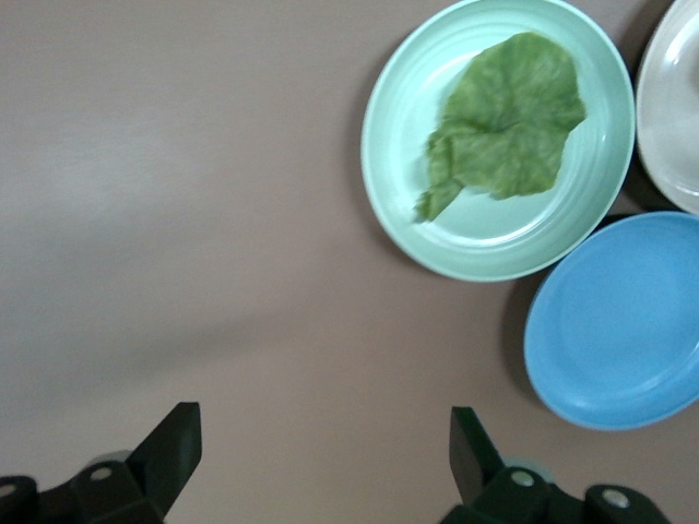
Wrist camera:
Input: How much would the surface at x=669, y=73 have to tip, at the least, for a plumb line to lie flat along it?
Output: approximately 85 degrees
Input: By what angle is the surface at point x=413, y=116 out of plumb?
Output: approximately 79 degrees
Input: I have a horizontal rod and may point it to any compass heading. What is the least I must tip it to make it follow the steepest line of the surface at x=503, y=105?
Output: approximately 2 degrees
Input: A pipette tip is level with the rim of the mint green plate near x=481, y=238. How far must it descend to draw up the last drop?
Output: approximately 2.2 cm
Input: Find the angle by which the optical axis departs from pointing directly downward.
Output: approximately 16 degrees
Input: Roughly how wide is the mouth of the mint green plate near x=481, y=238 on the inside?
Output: approximately 18.9 cm
